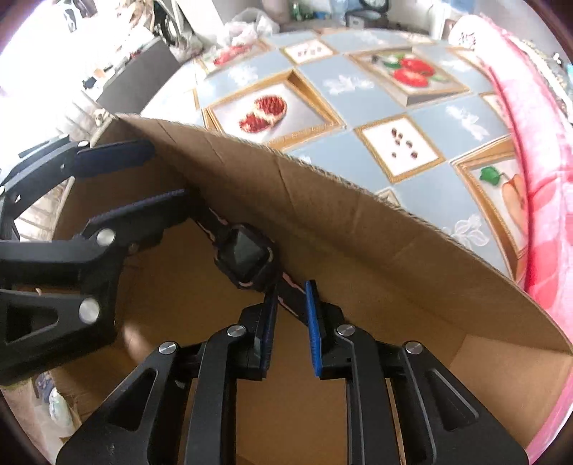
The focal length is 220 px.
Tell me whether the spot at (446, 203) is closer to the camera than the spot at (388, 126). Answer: yep
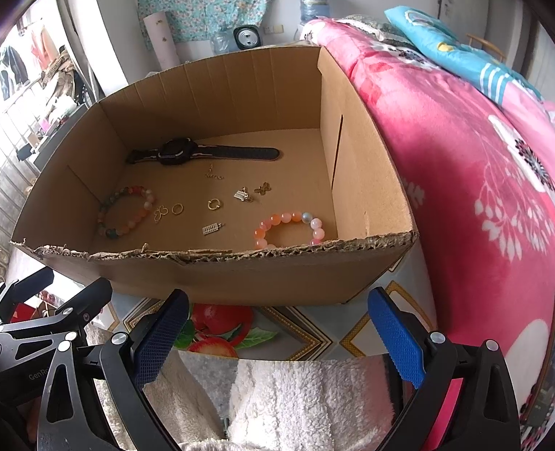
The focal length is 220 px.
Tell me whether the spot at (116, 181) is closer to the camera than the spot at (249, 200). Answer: nope
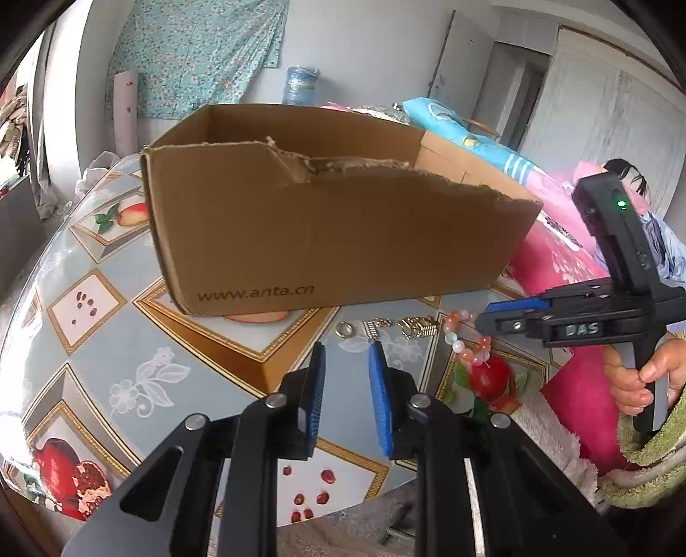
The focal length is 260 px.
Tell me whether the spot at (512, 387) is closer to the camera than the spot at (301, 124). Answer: yep
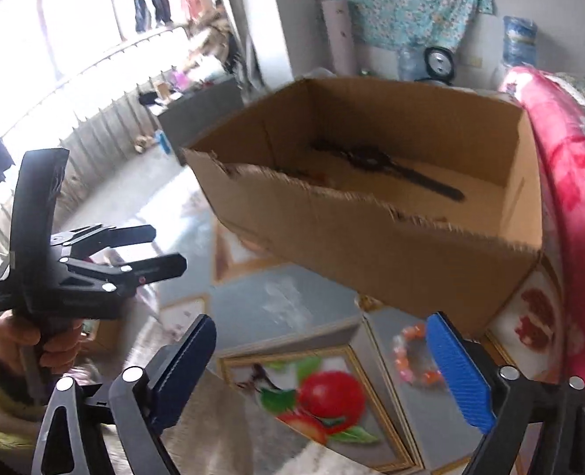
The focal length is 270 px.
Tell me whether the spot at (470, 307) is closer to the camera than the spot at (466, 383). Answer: nope
